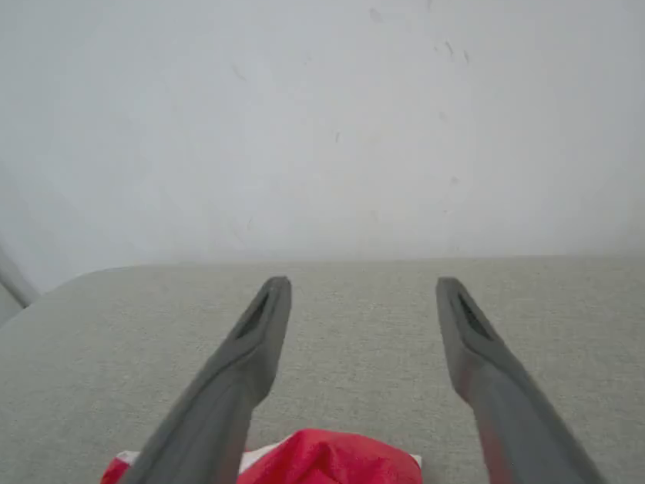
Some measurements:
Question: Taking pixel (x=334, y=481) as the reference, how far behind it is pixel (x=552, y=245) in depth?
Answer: 309 millimeters

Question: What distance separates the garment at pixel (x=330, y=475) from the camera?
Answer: 188 millimeters

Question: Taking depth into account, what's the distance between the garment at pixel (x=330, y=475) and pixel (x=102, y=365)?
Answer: 294 millimeters

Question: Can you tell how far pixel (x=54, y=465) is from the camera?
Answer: 290 millimeters

